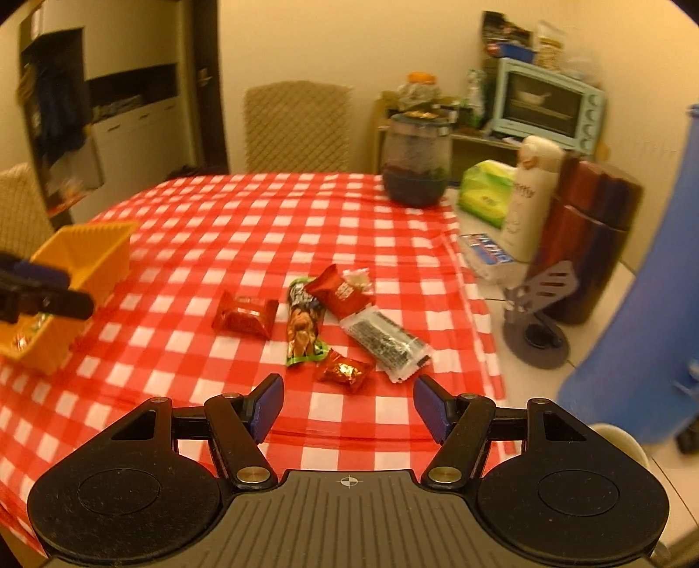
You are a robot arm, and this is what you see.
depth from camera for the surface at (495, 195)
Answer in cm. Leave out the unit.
52.1

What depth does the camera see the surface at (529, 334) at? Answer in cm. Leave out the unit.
32.9

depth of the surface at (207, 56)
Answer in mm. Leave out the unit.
2321

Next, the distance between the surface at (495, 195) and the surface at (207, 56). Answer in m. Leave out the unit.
3.313

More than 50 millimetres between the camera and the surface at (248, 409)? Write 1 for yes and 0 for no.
1

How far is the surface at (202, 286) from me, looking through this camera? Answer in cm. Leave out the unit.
38.7

